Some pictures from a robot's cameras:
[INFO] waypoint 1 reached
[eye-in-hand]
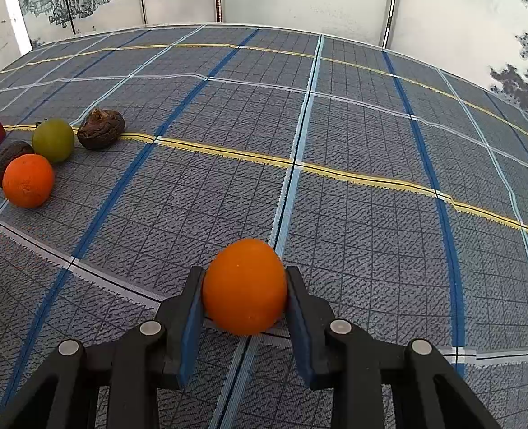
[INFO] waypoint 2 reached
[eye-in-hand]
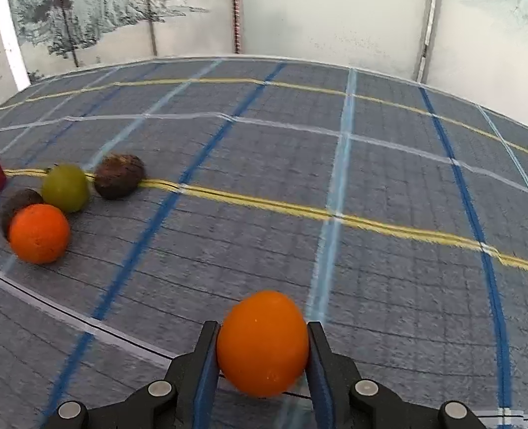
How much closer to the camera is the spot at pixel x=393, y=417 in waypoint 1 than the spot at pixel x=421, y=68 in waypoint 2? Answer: 54.9 centimeters
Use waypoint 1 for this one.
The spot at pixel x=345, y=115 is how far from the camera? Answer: around 22.3 centimeters
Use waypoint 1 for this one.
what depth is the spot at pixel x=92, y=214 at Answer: around 14.6 centimeters
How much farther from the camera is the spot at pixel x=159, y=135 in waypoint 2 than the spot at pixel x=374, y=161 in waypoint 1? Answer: 7.7 centimeters
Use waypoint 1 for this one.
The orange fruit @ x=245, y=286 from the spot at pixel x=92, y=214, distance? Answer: around 11.2 centimeters
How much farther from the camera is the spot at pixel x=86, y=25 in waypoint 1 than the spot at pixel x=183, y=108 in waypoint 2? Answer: 61.7 centimeters
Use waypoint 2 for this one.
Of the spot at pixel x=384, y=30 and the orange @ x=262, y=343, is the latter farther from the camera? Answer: no
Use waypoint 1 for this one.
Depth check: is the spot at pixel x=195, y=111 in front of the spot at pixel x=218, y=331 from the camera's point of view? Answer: no
